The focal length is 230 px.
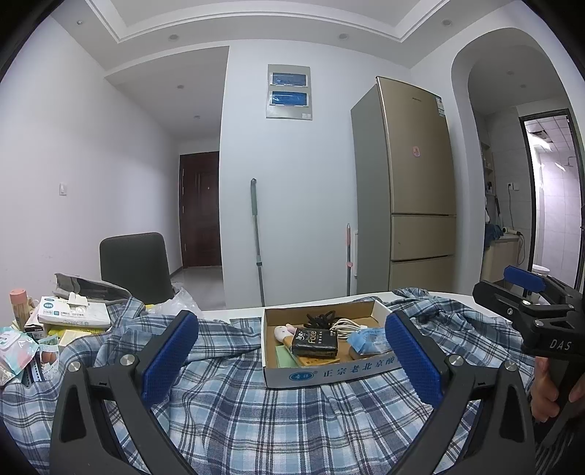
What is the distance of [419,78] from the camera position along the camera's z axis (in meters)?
1.40

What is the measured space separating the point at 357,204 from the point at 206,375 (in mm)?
1471

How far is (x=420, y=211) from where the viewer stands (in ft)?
3.56

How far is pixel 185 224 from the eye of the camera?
3860mm

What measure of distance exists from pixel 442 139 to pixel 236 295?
5.625ft

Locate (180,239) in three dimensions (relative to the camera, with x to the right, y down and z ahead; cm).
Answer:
(-211.4, -14.1, 388.7)

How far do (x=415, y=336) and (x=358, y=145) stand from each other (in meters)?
1.56

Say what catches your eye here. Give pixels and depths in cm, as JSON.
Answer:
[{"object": "black tissue pack", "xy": [315, 342], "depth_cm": 29.2}, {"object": "blue plaid shirt", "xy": [255, 413], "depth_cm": 21.0}, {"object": "gold fridge", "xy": [406, 190], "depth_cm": 105.9}, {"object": "dark chair", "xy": [135, 264], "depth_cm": 84.8}, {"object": "mop", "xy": [256, 238], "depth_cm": 146.1}, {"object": "shallow cardboard box", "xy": [329, 372], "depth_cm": 25.6}]

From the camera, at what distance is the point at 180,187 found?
3760mm

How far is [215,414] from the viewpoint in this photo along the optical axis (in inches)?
7.49

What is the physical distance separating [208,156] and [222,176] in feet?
9.37

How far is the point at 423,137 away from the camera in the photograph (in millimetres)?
1028

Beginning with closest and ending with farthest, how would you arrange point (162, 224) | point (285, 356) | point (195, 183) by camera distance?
1. point (285, 356)
2. point (162, 224)
3. point (195, 183)

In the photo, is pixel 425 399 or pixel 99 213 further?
pixel 99 213

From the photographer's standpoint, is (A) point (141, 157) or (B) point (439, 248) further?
(A) point (141, 157)

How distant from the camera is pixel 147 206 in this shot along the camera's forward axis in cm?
256.8

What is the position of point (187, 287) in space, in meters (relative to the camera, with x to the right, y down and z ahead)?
(-1.491, 0.584, 2.909)

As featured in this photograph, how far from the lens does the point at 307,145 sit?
1447 millimetres
